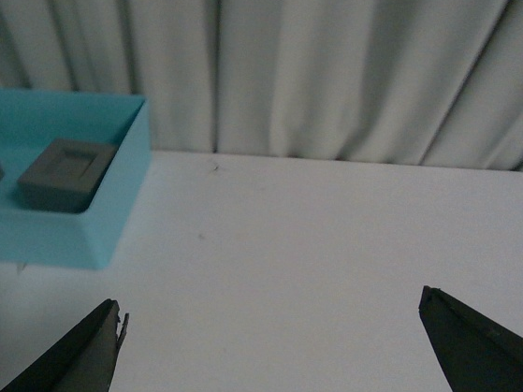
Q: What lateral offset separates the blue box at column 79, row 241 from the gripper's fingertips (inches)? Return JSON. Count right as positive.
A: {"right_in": -6.3}
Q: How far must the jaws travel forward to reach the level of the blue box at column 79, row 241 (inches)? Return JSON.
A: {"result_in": 9.7}
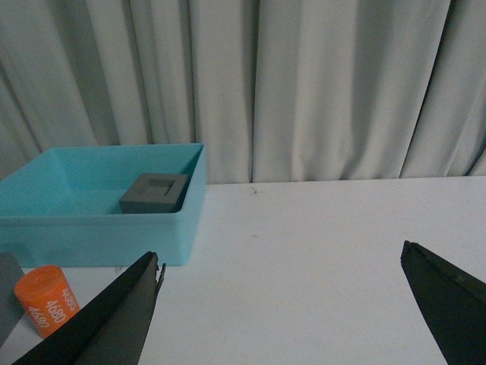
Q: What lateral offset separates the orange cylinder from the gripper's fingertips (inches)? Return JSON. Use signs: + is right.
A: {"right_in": -8.7}
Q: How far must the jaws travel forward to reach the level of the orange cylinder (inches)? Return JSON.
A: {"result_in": 5.6}
